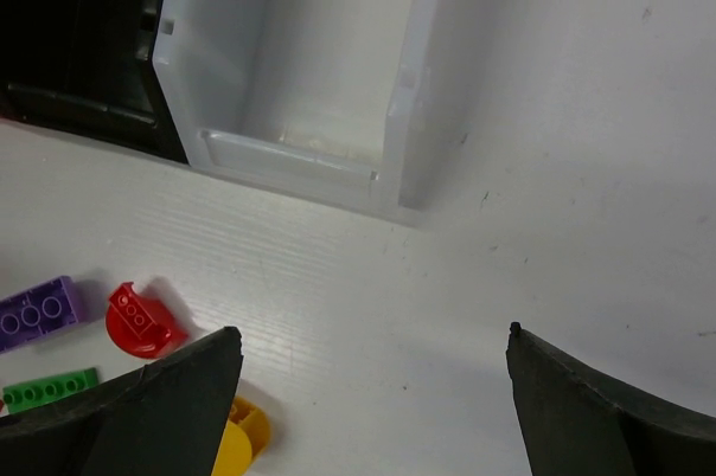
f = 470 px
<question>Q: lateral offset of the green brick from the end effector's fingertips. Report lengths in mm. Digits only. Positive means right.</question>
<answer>-229</answer>
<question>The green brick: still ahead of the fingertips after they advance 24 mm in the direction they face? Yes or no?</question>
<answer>Yes</answer>
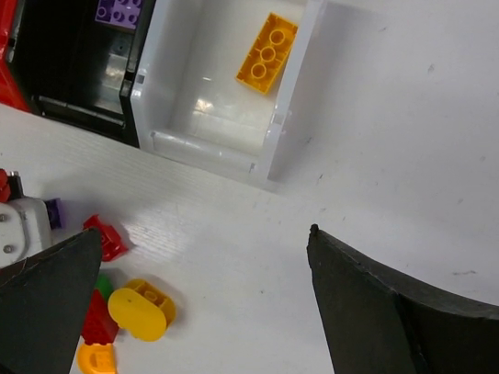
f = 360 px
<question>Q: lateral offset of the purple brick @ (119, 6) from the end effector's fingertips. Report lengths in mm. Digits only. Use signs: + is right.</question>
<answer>-89</answer>
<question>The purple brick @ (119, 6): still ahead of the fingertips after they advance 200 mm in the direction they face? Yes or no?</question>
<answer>Yes</answer>
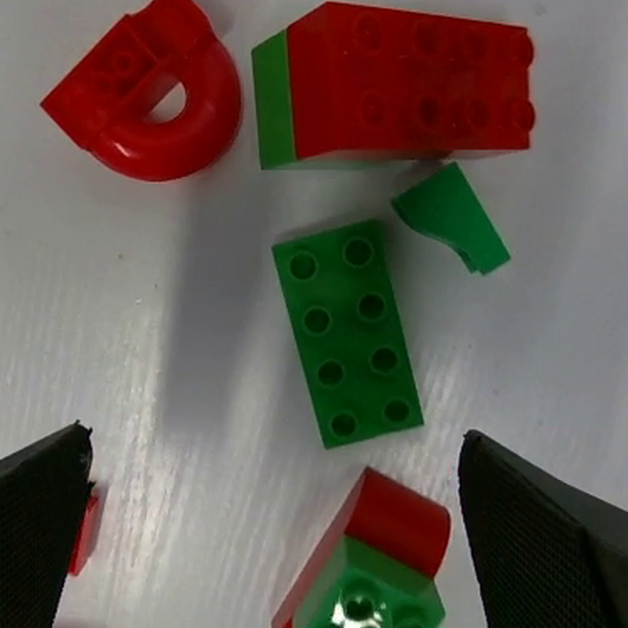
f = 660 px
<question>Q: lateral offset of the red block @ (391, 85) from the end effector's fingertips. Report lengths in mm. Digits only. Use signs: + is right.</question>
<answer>27</answer>
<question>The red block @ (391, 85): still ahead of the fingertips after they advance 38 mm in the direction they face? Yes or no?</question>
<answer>Yes</answer>
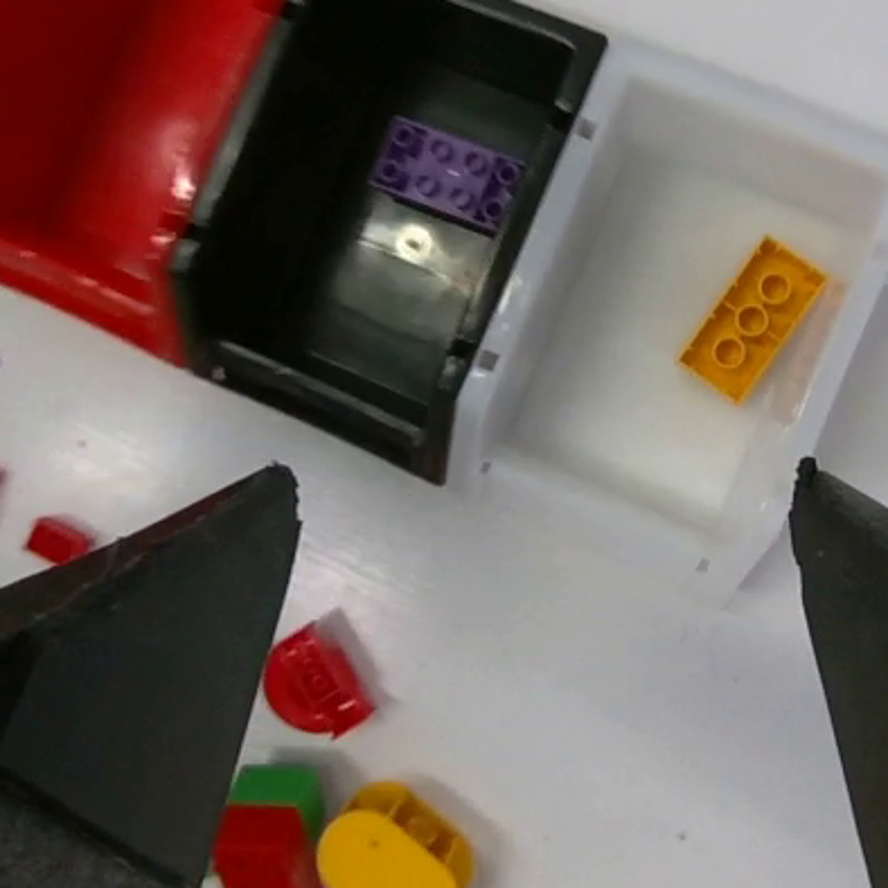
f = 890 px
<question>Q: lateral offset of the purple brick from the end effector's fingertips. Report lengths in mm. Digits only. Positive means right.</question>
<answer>-57</answer>
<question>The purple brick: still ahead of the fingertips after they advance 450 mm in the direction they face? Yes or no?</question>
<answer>No</answer>
